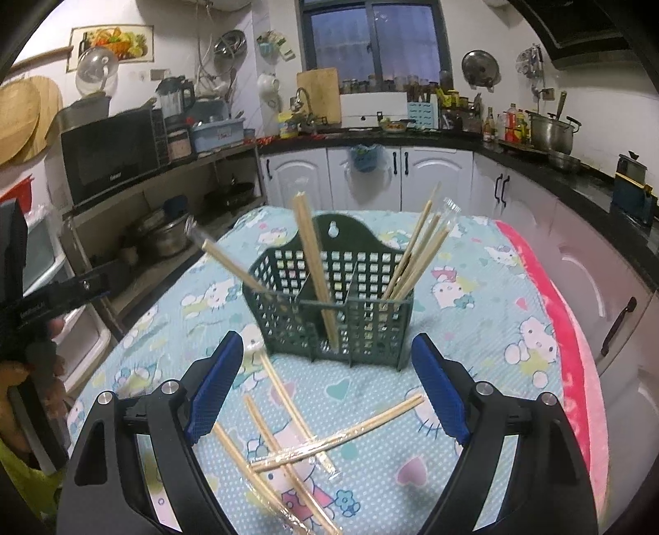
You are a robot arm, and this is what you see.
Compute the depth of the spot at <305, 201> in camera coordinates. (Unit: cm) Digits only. 26.7
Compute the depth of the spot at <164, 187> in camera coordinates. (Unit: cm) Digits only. 113.8
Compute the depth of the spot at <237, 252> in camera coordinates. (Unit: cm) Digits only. 57.5
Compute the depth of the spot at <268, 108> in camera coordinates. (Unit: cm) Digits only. 155.5
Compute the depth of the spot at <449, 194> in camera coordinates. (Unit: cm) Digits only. 122.8
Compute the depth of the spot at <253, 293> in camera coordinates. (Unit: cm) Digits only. 26.3
